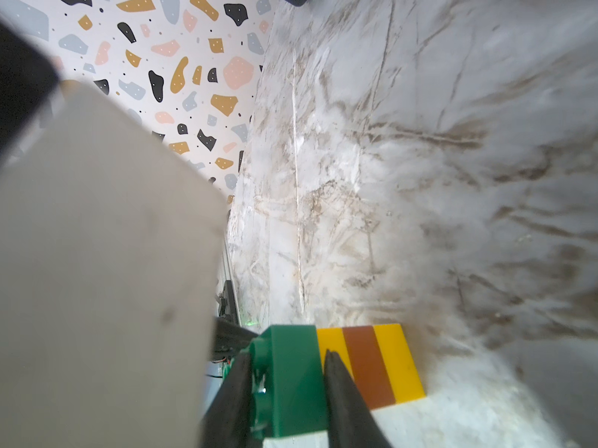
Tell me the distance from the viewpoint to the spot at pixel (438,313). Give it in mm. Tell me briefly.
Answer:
The spot at pixel (438,313) lies at roughly 119 mm from the camera.
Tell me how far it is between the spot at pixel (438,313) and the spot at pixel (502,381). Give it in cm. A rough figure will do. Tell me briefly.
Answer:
Between the spot at pixel (438,313) and the spot at pixel (502,381), the distance is 3 cm.
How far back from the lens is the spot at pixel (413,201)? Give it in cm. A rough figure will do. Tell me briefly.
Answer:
The spot at pixel (413,201) sits 14 cm from the camera.
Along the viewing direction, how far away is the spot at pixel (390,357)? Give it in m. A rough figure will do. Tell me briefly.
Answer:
Measured from the camera, the spot at pixel (390,357) is 0.12 m away.
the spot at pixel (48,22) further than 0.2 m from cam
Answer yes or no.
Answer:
Yes.
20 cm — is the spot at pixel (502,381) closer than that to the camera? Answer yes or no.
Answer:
Yes.
